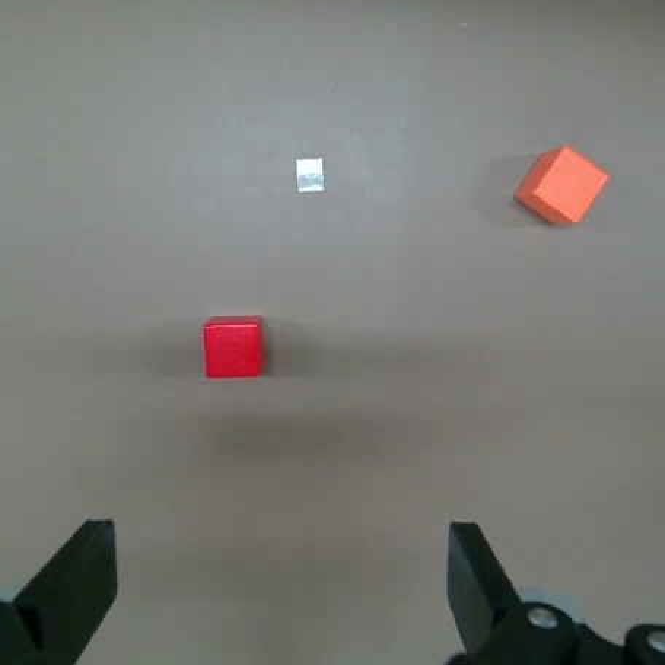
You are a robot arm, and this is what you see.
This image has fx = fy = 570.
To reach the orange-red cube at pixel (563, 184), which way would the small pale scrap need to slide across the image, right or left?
right
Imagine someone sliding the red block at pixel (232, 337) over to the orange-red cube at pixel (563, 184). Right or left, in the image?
right
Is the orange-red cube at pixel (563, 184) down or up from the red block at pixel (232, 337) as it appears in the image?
up
